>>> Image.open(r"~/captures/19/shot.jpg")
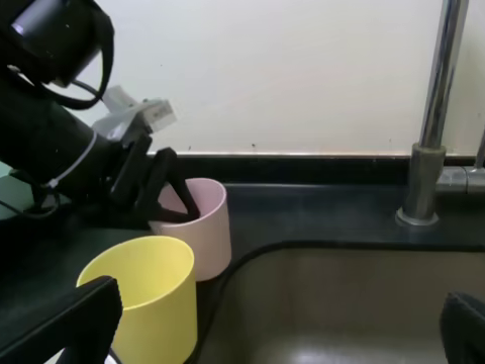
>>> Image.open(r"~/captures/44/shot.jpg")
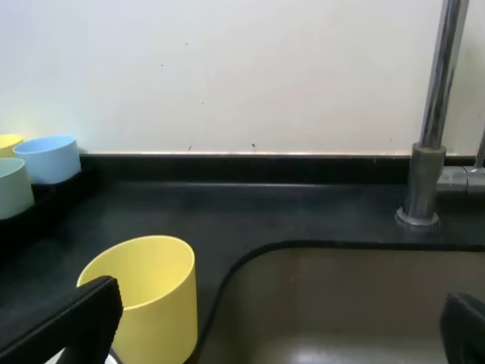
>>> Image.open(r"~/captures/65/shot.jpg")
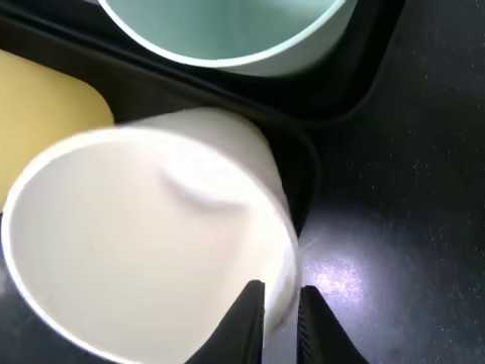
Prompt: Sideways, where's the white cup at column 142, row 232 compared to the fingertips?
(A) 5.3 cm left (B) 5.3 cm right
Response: A

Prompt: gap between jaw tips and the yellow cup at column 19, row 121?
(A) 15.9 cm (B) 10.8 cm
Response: B

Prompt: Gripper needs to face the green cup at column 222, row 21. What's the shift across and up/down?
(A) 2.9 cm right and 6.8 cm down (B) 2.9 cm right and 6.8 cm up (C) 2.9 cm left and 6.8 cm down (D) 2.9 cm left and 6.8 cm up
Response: D

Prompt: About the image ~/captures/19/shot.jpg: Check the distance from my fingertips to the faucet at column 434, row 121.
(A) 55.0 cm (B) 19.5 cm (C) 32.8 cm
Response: C

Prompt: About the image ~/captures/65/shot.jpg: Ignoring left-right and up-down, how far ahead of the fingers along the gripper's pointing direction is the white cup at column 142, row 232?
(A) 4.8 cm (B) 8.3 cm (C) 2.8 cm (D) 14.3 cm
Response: C

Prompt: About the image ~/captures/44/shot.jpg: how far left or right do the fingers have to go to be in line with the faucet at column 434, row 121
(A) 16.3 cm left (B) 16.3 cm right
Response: B

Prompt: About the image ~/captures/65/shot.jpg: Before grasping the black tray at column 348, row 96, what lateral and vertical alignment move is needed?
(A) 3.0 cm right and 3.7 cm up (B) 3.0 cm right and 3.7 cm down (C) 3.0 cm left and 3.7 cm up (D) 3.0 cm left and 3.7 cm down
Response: A

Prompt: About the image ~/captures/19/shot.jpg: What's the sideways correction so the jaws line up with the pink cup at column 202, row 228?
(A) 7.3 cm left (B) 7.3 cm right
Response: A

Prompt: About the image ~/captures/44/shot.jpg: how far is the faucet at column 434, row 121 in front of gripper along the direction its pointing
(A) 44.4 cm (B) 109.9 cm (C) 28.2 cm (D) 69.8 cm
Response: C

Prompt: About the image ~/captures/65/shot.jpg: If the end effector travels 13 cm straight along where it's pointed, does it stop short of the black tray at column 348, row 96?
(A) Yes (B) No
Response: B

